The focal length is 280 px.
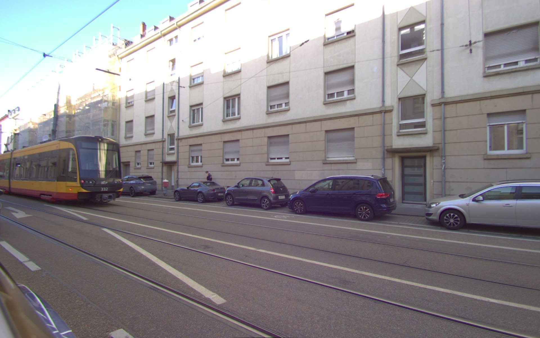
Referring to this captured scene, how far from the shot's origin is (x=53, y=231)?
736 cm

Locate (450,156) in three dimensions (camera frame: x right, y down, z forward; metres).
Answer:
(7.92, -0.49, 12.01)

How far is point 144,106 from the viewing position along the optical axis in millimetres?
28080

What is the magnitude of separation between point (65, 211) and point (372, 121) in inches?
568

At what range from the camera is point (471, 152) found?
455 inches

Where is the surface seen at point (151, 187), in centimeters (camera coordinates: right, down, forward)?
(-886, 147, 2169)

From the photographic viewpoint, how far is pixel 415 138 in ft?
42.2

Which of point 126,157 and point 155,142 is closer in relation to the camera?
point 126,157

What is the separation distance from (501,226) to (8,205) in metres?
21.5

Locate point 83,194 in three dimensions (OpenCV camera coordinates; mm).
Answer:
(-8161, 1136, 12589)

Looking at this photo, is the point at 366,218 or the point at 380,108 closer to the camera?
the point at 366,218

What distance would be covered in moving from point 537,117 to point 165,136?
80.5 ft

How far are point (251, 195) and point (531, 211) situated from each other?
33.3ft

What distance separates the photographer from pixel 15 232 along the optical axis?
7.33 metres

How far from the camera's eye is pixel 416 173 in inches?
523

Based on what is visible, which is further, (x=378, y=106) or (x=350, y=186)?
(x=378, y=106)

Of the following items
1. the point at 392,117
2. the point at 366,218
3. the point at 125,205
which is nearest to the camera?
the point at 366,218

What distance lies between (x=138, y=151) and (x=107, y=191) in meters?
17.0

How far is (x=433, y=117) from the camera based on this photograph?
12.4m

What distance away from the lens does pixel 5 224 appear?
870 centimetres

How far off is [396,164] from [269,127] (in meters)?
8.00

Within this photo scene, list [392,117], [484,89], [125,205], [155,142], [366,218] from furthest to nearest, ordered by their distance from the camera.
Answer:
[155,142], [125,205], [392,117], [484,89], [366,218]

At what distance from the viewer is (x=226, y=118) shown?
68.7 ft
